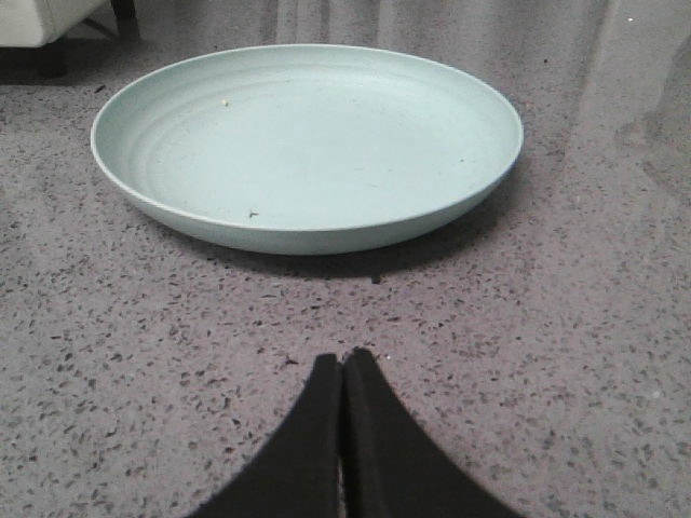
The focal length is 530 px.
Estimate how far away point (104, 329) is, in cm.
18.1
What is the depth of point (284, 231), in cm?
18.2
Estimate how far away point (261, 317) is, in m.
0.187
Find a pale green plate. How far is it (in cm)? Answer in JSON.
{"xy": [308, 139], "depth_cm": 28.8}
